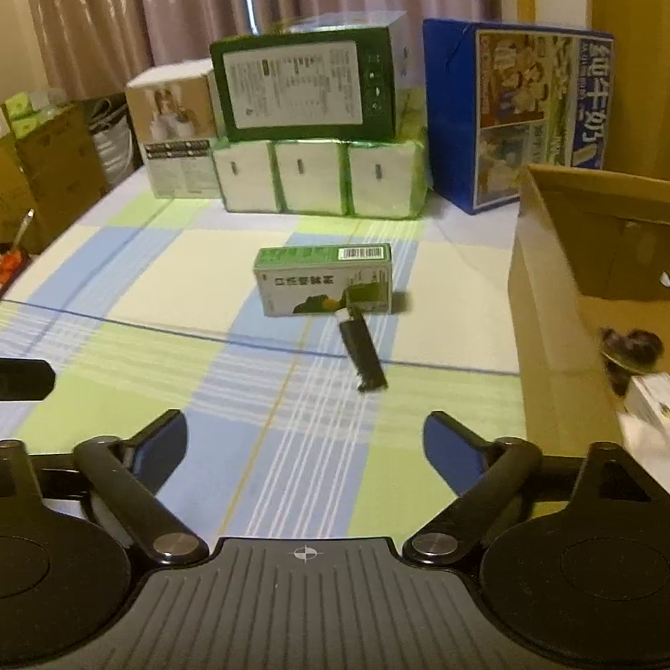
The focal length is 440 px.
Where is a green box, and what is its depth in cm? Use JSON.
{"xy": [297, 279], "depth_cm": 37.7}
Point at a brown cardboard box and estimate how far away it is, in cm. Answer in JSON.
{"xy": [602, 242], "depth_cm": 32.5}
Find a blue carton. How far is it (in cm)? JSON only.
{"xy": [513, 95], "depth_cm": 42.1}
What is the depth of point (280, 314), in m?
0.404
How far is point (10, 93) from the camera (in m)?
1.473
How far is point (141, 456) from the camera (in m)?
0.093
